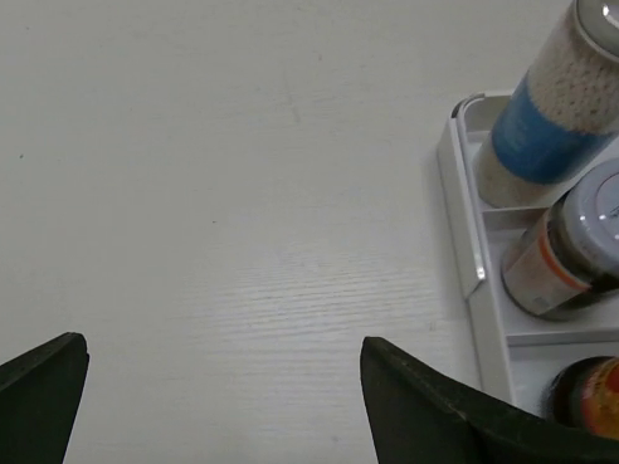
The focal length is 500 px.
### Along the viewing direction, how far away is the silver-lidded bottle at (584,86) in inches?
8.8 inches

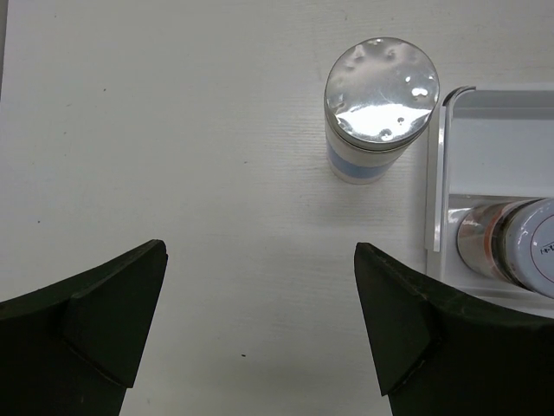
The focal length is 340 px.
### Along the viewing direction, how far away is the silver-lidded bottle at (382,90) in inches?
6.7 inches

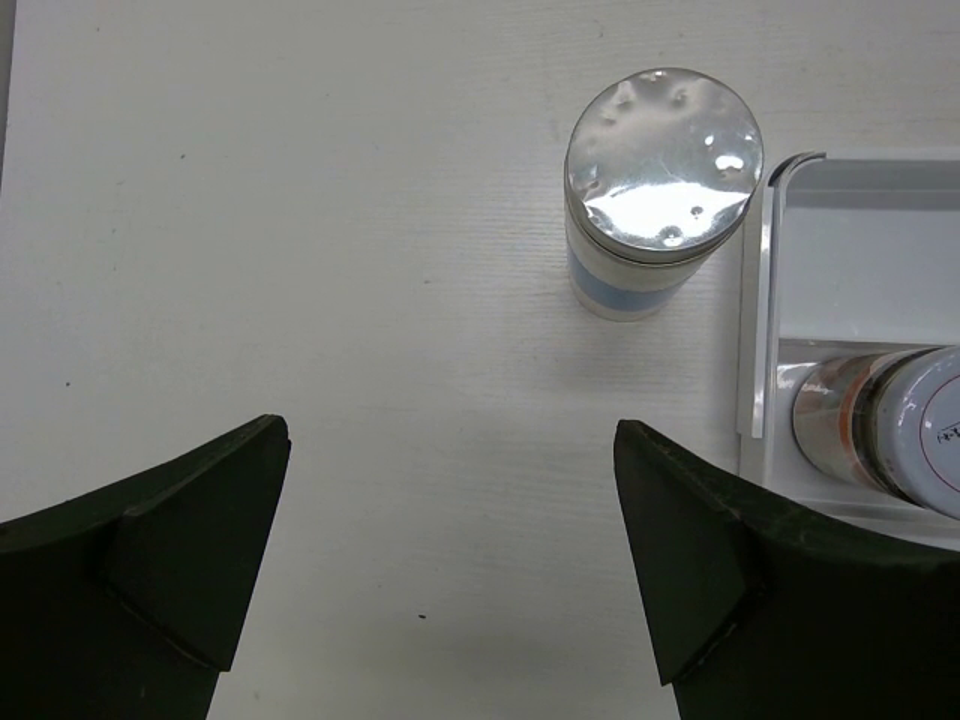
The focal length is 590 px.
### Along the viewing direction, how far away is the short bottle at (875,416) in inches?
8.3 inches

